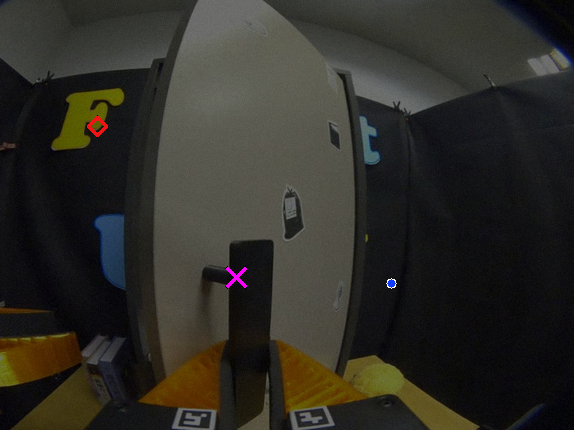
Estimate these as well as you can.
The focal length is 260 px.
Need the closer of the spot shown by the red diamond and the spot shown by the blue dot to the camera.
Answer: That's the spot shown by the red diamond.
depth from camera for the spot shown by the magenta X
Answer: Around 0.112 m.
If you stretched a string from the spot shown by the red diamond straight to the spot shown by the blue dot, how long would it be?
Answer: It's about 1.530 m.
